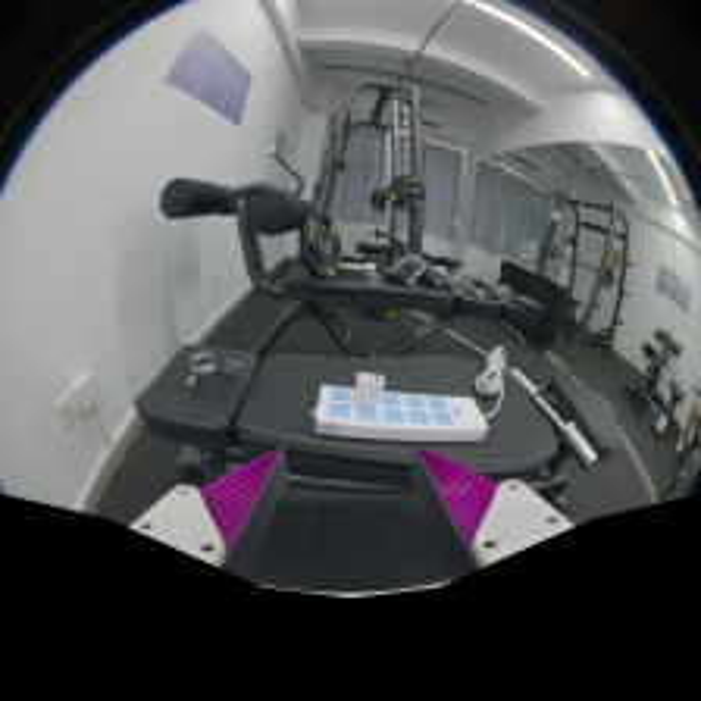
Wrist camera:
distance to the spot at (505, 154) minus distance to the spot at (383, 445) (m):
2.82
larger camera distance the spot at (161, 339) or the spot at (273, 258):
spot at (273, 258)
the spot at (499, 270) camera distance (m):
4.56
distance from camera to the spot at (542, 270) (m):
3.73
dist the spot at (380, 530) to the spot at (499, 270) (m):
5.16
